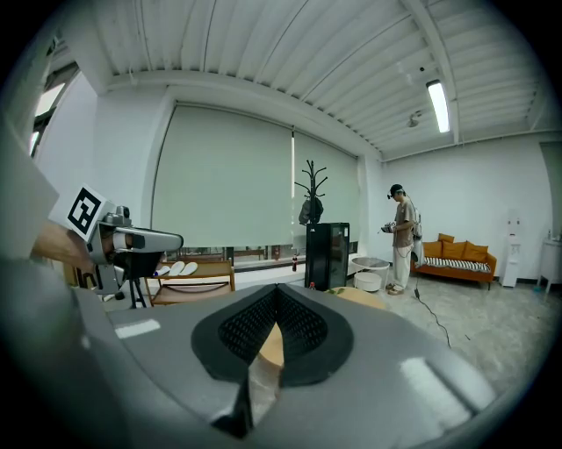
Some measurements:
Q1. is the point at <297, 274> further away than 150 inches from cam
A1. nope

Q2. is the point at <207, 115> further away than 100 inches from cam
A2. nope

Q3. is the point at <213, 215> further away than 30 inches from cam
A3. yep

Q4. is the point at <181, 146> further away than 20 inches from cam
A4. yep

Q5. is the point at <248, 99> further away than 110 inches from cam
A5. nope

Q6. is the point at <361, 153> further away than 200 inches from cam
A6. nope

